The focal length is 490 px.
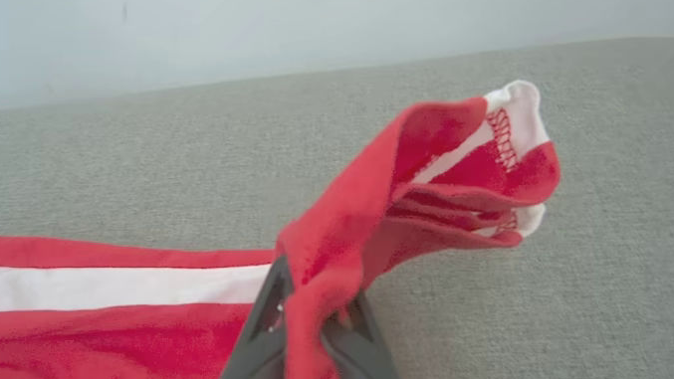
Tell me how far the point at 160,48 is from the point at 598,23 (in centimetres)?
40.9

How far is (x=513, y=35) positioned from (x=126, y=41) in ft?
1.203

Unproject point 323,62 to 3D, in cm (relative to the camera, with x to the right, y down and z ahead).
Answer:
(-1.3, -12.4, 49.3)

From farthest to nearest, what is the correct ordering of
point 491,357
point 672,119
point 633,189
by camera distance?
point 672,119 > point 633,189 > point 491,357

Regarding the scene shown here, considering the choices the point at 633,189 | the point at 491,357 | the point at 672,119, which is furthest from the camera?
the point at 672,119

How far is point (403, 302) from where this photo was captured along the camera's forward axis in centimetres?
21.5

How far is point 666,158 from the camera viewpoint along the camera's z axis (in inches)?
10.41

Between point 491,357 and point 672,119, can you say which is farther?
point 672,119

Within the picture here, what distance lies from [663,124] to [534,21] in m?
0.206

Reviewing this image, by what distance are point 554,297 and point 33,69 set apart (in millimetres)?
534

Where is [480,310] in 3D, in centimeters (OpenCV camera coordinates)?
(6.3, 5.2, 20.7)

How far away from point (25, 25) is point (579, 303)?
53.1 centimetres

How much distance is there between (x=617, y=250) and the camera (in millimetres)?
221

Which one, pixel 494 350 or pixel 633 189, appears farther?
pixel 633 189

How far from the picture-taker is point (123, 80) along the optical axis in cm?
51.3

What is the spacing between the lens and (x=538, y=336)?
19.4 cm

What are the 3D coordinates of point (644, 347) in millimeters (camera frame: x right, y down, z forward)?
(122, 62, 185)

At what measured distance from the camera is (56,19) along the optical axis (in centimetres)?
47.5

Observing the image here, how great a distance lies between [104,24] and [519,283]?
447mm

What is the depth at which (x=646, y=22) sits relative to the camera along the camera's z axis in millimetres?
456

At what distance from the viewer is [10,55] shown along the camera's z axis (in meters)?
0.499

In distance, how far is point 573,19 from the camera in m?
0.457

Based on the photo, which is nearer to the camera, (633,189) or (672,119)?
(633,189)
